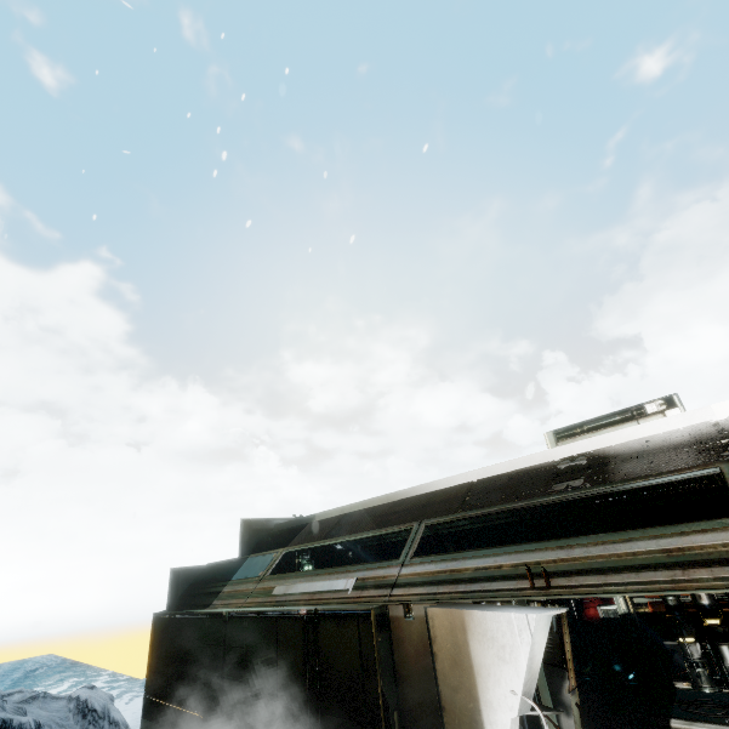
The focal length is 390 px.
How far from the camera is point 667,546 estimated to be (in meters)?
3.13

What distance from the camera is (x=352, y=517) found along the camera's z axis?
28.7 ft

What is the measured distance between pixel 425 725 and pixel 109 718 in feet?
42.2

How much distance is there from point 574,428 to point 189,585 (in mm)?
9884

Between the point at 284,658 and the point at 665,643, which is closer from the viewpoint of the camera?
the point at 284,658

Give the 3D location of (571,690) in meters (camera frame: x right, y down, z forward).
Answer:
(1.73, 2.75, 3.16)

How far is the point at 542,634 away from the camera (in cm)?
266

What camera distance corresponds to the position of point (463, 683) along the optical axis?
319 centimetres

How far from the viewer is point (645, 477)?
3844 mm

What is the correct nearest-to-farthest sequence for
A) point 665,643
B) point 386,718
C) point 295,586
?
point 386,718 → point 295,586 → point 665,643

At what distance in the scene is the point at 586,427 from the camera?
28.1 ft

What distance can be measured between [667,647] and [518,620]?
947 cm

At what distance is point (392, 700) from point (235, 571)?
5265mm

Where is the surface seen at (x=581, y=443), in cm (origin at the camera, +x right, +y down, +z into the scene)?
(345, 131, 612)

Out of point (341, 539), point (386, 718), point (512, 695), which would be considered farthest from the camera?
point (341, 539)

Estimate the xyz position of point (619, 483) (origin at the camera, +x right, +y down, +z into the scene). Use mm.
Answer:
(2643, 1269, 3983)

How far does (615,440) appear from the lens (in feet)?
19.0

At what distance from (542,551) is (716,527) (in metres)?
1.42

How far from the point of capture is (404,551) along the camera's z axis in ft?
17.2

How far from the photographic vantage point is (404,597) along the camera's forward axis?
14.8 ft

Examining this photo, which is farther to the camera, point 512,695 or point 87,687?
point 87,687

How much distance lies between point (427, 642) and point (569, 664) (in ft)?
4.59
